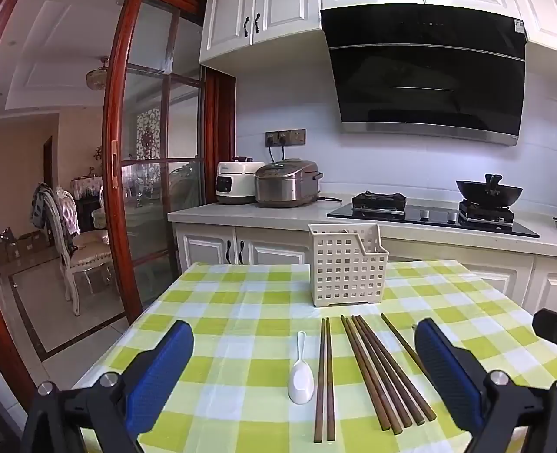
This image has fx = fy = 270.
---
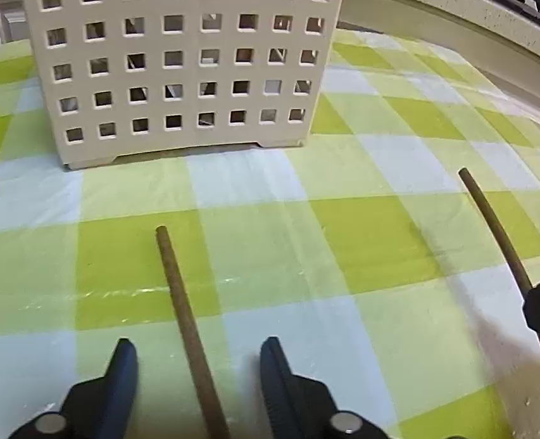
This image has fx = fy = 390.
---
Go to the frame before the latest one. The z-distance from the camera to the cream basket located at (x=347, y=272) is 48.2 cm.
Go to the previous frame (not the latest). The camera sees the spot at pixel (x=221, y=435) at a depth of 22.0 cm.
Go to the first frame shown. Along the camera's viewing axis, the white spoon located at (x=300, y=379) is 28.9 cm out.
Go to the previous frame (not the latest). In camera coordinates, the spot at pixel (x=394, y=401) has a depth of 24.6 cm.
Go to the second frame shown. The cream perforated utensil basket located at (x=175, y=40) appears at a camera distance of 15.7 cm.
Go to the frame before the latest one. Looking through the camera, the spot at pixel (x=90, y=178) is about 306.4 cm away.
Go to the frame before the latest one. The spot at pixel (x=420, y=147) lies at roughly 118.2 cm from the camera.
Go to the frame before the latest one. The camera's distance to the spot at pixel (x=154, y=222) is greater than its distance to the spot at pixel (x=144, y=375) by 127.8 cm.
